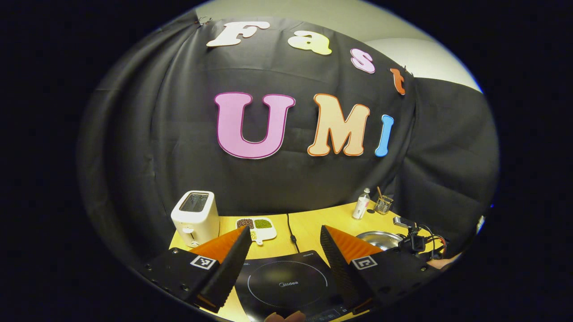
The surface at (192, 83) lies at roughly 39.1 cm from the camera.
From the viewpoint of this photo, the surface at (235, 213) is 62.4 cm away.
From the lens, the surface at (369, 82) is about 56.1 cm away.
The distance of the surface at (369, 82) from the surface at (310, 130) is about 49.7 cm.
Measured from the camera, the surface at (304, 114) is 53.3 cm away.
